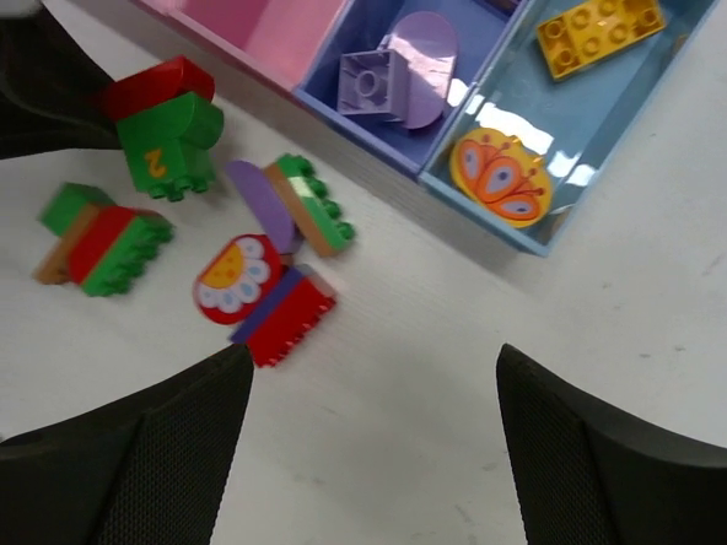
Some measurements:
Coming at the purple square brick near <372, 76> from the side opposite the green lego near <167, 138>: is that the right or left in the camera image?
Right.
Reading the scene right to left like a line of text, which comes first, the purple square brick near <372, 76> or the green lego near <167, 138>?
The purple square brick.
